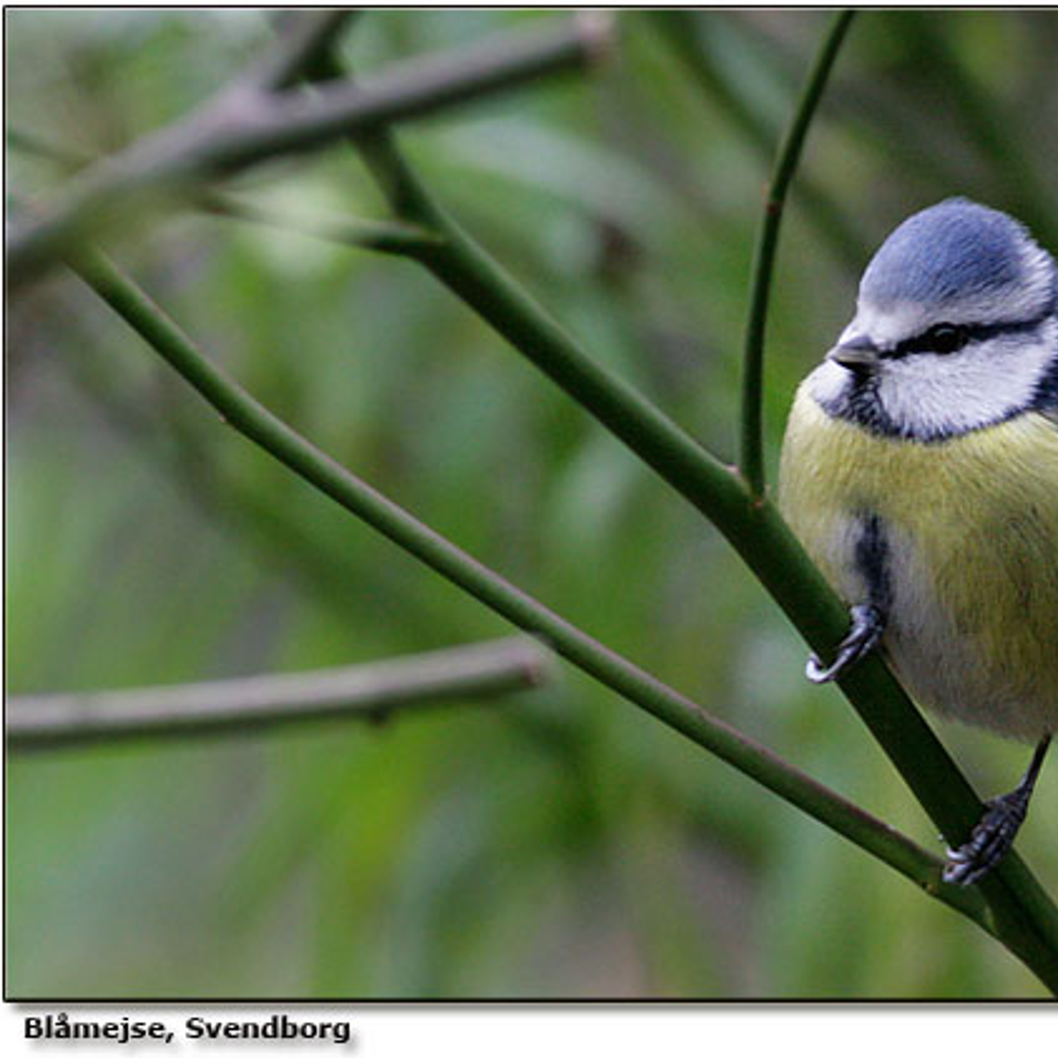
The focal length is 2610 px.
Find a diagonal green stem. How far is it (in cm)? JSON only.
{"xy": [516, 599], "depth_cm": 26.8}
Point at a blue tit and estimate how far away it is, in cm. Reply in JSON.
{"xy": [1011, 511], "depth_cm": 33.0}
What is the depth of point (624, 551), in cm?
41.2
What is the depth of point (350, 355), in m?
0.427
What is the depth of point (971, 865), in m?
0.299
